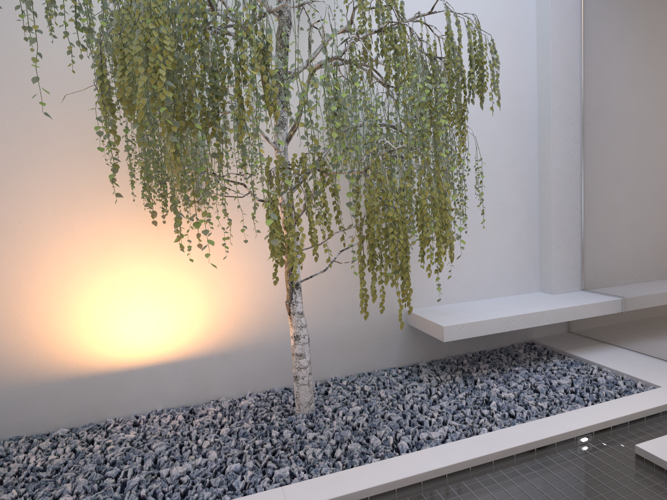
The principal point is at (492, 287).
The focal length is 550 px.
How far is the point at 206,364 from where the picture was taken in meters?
3.44

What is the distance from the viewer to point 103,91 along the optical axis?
7.24ft

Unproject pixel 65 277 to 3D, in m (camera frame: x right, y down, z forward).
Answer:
(-2.36, -0.05, 3.06)

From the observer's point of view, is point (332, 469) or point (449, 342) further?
point (449, 342)

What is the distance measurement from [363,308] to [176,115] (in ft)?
3.41

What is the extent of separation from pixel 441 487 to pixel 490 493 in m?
0.22

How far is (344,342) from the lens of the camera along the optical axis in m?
3.84

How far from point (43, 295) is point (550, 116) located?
11.2ft

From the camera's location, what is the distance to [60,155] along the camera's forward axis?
9.78ft

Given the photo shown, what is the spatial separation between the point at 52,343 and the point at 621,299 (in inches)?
141

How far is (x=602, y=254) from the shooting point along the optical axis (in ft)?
13.9

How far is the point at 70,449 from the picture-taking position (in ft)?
9.25

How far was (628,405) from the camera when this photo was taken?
2997 mm

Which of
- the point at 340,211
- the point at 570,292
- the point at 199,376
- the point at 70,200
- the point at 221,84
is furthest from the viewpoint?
the point at 570,292

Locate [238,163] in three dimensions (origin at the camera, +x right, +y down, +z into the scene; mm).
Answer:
(-1560, -763, 3390)

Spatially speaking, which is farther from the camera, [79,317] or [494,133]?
[494,133]

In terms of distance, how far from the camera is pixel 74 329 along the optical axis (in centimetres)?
310

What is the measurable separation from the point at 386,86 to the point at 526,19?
2098 mm

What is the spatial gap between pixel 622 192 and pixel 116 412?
3.54m

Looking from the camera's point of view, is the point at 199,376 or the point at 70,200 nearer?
the point at 70,200

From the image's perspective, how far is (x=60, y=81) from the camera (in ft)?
9.66

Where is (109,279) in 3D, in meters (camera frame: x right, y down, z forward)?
(-2.18, -0.04, 3.15)

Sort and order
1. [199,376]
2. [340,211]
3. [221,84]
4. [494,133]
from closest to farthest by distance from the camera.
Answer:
[221,84] < [340,211] < [199,376] < [494,133]
